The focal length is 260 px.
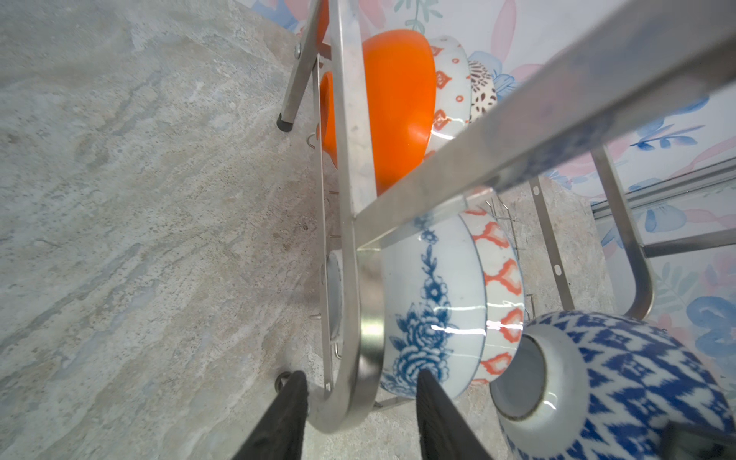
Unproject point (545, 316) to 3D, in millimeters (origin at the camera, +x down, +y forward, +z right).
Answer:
(51, 172, 122)

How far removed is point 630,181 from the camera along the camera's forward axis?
0.574 m

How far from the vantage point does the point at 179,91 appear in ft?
0.742

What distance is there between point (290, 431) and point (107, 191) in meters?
0.214

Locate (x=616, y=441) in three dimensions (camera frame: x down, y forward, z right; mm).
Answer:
(85, 114, 113)

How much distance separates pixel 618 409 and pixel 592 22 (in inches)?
15.68

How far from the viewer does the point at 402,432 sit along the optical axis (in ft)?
0.797

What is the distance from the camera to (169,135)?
21.3cm

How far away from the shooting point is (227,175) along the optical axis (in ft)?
0.746

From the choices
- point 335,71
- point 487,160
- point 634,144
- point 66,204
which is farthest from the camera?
point 634,144

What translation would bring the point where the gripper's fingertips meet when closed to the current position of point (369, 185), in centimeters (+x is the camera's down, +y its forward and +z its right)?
(-6.9, 0.7, 0.3)

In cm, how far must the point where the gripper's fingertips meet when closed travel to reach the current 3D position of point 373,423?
17.5

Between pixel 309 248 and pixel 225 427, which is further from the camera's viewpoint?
pixel 309 248

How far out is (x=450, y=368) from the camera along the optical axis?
110 mm

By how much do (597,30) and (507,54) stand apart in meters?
0.400

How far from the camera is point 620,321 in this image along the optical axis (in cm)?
14.6

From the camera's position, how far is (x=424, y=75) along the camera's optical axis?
0.155m

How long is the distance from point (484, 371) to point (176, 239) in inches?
8.62

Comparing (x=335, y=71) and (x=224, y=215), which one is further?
(x=224, y=215)

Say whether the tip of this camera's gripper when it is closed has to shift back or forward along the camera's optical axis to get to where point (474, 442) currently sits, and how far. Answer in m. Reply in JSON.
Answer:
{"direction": "back", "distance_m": 0.032}

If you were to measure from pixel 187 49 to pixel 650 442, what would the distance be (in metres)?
0.397

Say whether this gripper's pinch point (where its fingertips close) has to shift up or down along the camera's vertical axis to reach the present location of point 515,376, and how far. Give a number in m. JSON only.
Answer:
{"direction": "down", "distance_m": 0.028}

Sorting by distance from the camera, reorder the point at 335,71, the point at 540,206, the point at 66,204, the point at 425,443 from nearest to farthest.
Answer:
the point at 425,443
the point at 335,71
the point at 66,204
the point at 540,206

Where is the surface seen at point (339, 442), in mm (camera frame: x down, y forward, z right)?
(161, 214, -19)

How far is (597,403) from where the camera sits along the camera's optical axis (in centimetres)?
12.2

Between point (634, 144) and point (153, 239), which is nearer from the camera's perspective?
point (153, 239)

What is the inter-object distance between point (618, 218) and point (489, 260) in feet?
0.799
